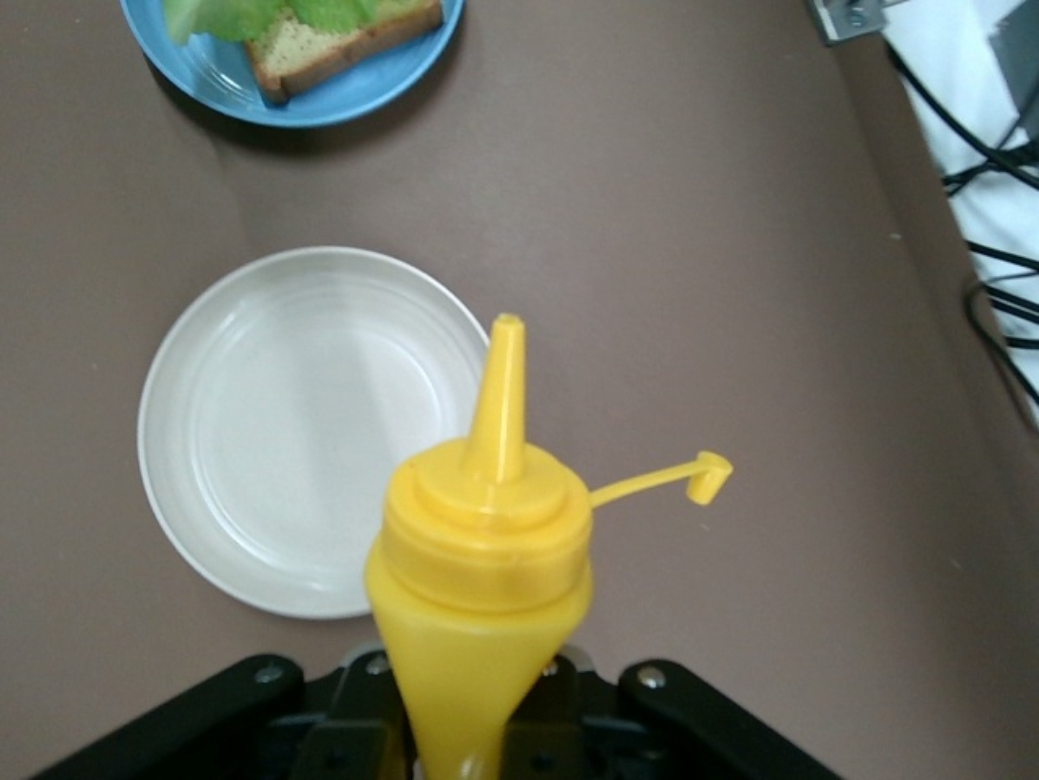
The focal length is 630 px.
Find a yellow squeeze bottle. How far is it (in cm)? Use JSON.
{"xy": [479, 571], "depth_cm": 9.8}
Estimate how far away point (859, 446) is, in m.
0.381
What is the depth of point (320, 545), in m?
0.350
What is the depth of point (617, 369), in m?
0.378
